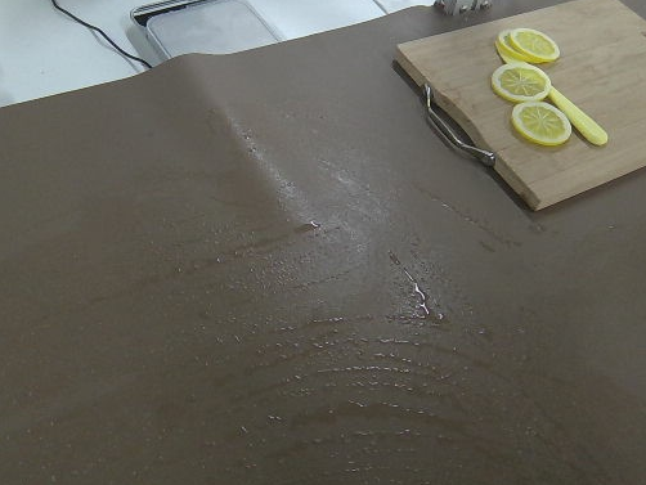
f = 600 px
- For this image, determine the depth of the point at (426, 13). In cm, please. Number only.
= 69.5
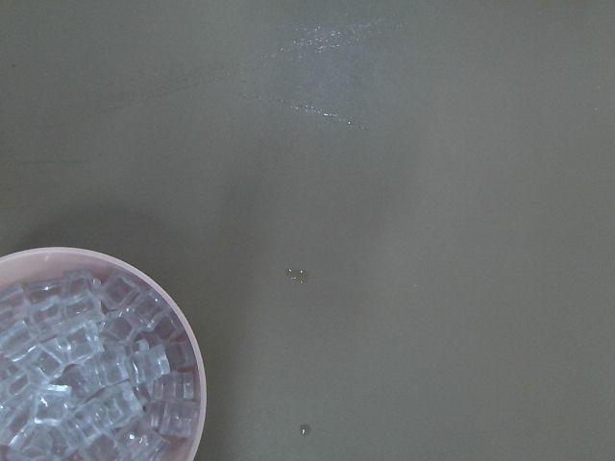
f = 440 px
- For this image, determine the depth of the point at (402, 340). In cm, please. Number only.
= 40.3
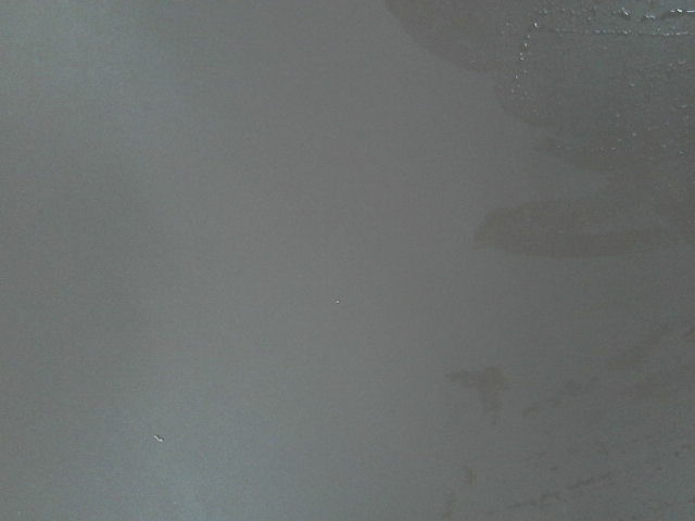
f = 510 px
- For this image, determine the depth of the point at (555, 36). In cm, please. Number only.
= 33.6
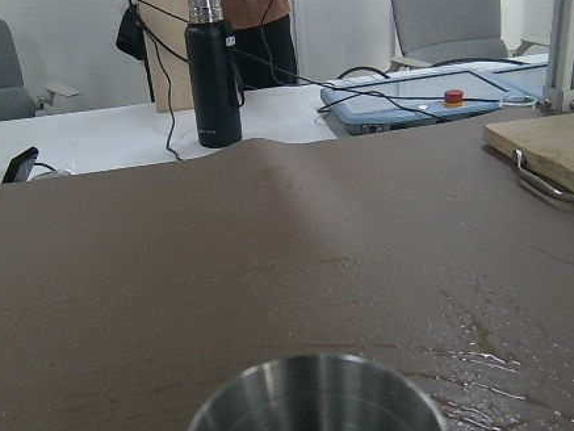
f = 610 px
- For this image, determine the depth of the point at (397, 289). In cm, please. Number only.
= 36.4
